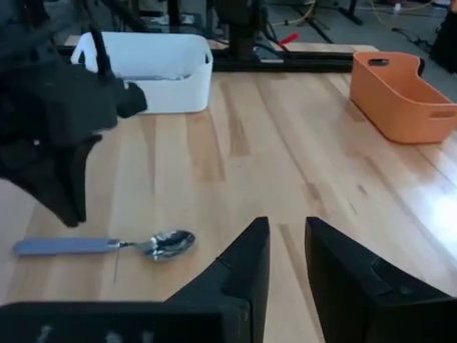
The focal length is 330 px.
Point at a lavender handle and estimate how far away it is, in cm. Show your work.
Position in the image: (34, 246)
Edge pixels: (14, 246), (116, 246)
Apparent span = 116 - 14 = 102 px
Actual span ≈ 9.2 cm
Depth = focal length * actual span / apparent span = 330 * 9.2 / 102 = 29.8 cm
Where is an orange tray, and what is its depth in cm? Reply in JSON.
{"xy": [412, 113], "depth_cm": 47.8}
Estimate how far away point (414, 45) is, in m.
3.62
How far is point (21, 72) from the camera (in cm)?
20.3
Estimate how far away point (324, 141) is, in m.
0.50
